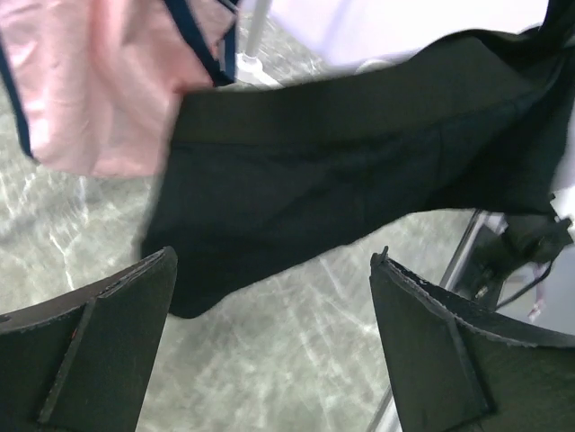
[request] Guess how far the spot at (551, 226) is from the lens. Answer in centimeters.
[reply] 47.5
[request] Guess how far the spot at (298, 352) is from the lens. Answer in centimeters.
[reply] 39.4
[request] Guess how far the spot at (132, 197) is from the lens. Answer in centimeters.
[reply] 43.3
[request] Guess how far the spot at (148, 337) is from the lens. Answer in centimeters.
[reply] 12.1
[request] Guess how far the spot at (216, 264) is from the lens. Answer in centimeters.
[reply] 22.1
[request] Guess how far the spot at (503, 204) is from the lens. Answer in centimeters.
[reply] 23.9
